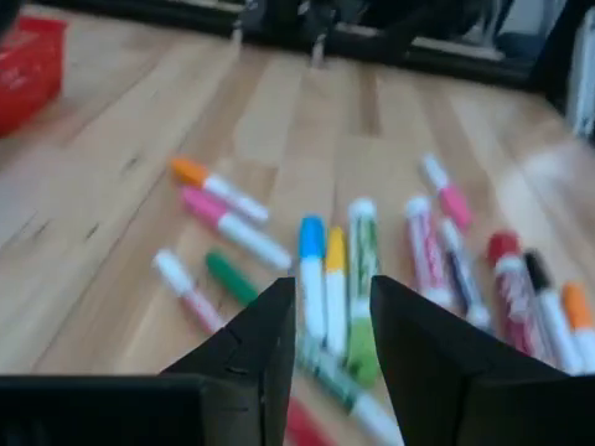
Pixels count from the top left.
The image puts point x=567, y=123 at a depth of 18.5 inches.
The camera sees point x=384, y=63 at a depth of 21.1 inches.
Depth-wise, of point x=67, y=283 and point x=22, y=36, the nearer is point x=67, y=283.
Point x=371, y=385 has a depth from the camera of 6.9 inches.
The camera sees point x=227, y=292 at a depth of 8.2 inches.
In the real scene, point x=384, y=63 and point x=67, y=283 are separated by 18.7 inches, point to point.
